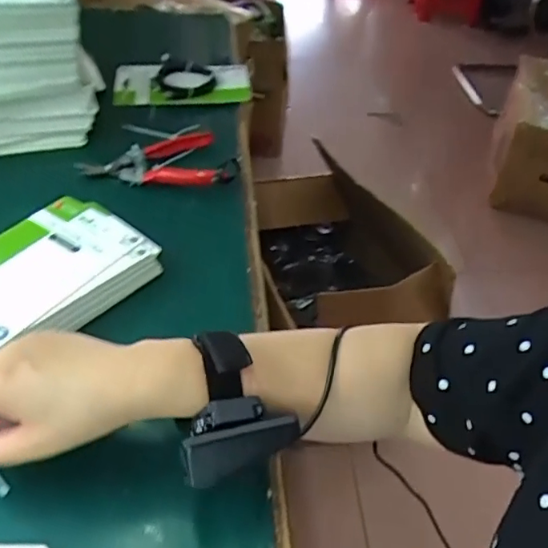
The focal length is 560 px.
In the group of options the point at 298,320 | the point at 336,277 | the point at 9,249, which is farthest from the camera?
the point at 336,277

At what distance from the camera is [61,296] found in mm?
442

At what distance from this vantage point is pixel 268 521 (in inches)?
14.35

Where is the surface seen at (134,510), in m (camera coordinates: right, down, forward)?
(-0.089, 0.152, 0.359)

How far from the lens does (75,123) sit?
0.62 meters

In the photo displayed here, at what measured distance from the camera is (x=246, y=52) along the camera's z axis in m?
1.62

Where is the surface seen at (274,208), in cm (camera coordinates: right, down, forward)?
(0.1, -17.8, 152.7)

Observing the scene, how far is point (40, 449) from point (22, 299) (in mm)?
151

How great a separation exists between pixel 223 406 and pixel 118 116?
47.7 cm

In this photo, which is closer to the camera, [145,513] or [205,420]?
[205,420]

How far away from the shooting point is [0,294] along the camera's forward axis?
0.44m

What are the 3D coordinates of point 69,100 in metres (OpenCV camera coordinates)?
(-0.219, -0.186, 0.599)

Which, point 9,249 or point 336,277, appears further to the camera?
point 336,277

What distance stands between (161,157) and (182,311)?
0.21m

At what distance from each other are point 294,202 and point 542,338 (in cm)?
123.4

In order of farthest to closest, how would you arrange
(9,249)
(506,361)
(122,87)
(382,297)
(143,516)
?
1. (382,297)
2. (122,87)
3. (9,249)
4. (143,516)
5. (506,361)

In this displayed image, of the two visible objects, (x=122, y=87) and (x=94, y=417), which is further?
(x=122, y=87)

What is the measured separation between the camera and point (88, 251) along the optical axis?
475 mm

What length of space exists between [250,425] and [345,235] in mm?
1214

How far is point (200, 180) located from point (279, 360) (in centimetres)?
29.5

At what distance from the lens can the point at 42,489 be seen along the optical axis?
0.36 meters

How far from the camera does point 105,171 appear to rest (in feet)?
1.95

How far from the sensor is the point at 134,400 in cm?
32.7
